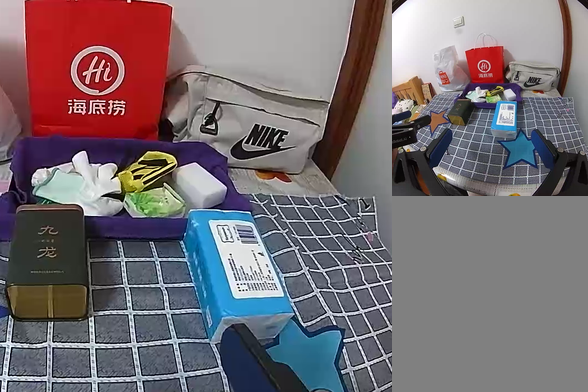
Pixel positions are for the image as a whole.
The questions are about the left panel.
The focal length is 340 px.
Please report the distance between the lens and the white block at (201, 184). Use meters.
It's roughly 0.524 meters from the lens.

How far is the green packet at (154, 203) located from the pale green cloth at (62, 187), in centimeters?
approx 13.0 centimeters

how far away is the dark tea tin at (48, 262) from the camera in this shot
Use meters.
Close to 0.295 meters.

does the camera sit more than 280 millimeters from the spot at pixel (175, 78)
Yep.

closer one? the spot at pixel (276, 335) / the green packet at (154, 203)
The spot at pixel (276, 335) sits closer.

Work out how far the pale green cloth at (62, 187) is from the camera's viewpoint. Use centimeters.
Its depth is about 44.7 centimeters.

